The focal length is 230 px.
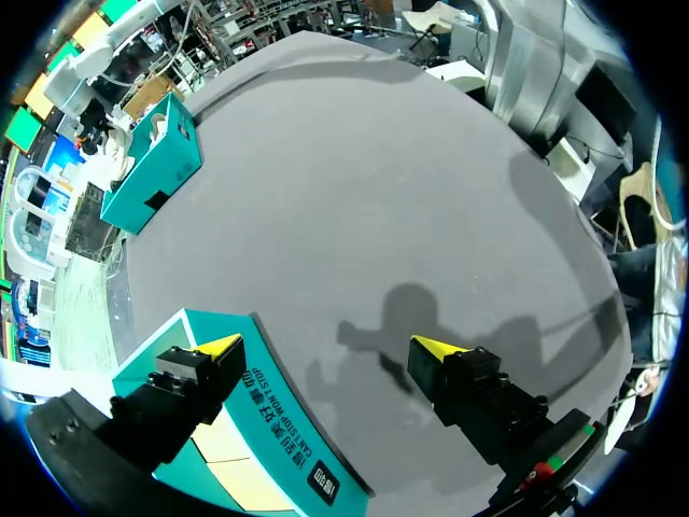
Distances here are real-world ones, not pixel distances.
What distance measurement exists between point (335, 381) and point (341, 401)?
3.1 centimetres

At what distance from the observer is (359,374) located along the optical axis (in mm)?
276

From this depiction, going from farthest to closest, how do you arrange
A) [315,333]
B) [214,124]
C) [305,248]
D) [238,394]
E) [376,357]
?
[214,124], [305,248], [315,333], [376,357], [238,394]

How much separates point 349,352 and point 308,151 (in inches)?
13.81

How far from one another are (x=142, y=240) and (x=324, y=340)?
560 mm

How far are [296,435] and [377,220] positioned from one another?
31.7 centimetres

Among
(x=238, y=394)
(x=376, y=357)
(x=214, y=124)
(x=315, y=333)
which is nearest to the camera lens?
(x=238, y=394)

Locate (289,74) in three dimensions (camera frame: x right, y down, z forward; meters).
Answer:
(-0.144, -0.547, 0.508)

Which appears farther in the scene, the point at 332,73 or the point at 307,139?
the point at 332,73

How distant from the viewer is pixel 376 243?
1.048 feet

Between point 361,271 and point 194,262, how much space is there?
320mm

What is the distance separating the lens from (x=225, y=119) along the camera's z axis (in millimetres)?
505

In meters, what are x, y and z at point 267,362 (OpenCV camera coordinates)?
(-0.097, 0.145, 0.283)

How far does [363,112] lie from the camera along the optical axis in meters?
0.396

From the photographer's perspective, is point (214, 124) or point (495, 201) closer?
point (495, 201)

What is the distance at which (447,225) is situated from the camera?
0.303 m

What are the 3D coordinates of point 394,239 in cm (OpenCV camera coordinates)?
(8.1, -2.6, 31.5)

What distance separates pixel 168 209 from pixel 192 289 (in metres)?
0.250

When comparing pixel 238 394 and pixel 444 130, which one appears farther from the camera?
pixel 444 130

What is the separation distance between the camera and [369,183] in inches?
13.66

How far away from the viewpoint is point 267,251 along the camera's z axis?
13.89 inches

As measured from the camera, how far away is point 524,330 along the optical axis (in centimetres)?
23.6

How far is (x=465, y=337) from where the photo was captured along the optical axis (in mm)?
258
